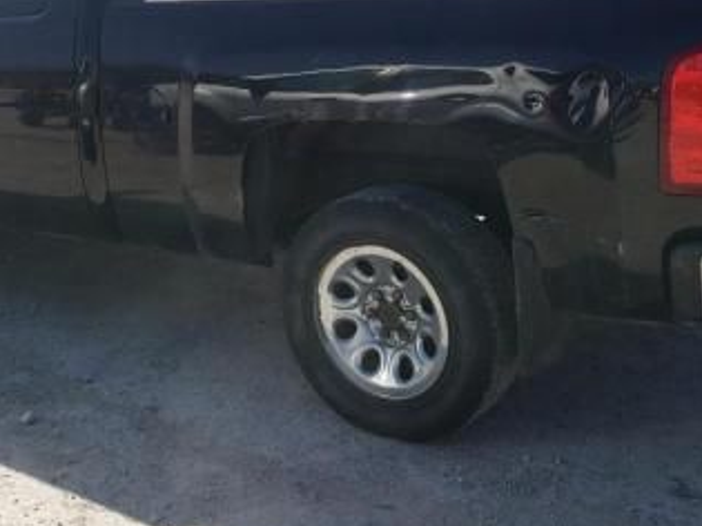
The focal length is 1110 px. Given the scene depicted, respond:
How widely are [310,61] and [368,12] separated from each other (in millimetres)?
255

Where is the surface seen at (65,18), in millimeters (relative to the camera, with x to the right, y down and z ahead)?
(-1090, -930, 4143)

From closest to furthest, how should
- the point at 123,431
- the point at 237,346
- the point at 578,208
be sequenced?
the point at 578,208 < the point at 123,431 < the point at 237,346

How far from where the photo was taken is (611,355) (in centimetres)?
443

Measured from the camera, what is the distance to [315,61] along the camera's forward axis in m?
3.50

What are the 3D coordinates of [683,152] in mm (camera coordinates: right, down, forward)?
(883, -297, 3014)

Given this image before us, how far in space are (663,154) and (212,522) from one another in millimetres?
1658

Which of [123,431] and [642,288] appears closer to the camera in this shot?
[642,288]

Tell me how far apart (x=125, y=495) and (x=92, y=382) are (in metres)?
0.90

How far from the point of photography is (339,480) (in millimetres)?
3542

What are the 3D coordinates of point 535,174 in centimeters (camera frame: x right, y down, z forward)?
(53, -26, 323)

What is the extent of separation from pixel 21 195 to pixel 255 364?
118 cm

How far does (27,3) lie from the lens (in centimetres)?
431

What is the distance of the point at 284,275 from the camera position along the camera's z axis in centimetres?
386

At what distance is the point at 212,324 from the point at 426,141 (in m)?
1.67

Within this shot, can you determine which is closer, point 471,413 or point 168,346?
point 471,413

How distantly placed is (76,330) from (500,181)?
89.2 inches

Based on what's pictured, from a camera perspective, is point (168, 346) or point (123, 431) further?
point (168, 346)

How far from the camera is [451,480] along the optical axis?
11.6 ft

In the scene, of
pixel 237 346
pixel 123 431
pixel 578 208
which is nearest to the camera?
pixel 578 208

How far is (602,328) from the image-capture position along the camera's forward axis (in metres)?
4.67

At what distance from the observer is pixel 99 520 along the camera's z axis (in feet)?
11.0

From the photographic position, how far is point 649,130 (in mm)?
3027
